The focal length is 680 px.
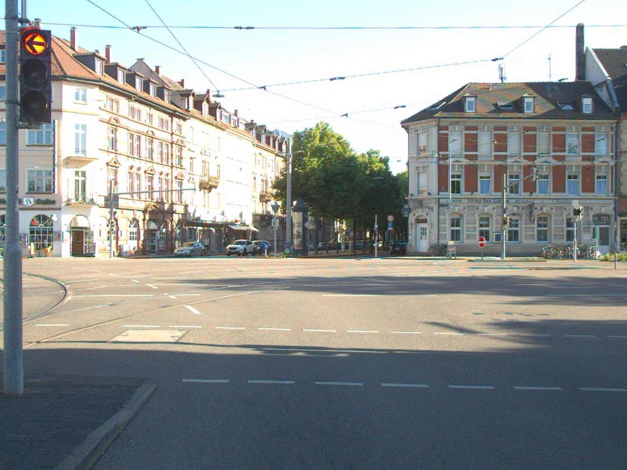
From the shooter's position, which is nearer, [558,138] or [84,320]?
[84,320]

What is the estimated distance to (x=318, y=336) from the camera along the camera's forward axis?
1012cm

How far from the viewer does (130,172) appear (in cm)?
6453

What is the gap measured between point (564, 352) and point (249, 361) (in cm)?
434

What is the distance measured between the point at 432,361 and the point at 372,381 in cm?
148

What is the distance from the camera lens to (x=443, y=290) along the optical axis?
18.5m

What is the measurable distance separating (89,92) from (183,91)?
68.3 feet

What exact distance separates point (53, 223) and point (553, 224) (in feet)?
145

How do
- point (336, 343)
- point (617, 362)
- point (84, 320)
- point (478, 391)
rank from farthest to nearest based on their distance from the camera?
point (84, 320) → point (336, 343) → point (617, 362) → point (478, 391)

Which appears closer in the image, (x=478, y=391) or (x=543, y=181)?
(x=478, y=391)

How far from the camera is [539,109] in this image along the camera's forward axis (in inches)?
2340

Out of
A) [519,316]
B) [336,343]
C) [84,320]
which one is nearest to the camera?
[336,343]

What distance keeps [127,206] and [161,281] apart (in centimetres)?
4391

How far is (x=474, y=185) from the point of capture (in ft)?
191

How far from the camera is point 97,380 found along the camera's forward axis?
6.80 metres

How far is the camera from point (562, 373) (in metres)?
7.84

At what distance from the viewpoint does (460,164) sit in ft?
191

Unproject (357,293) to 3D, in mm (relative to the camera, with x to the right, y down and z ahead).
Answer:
(1124, 1413, 17429)

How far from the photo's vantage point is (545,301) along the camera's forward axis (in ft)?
52.4

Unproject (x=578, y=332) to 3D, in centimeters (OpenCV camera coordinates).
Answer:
(431, 151, 1122)

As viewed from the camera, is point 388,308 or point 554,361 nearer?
point 554,361

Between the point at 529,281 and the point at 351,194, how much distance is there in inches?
1873

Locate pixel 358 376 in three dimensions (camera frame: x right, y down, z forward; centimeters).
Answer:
(49, 146, 742)
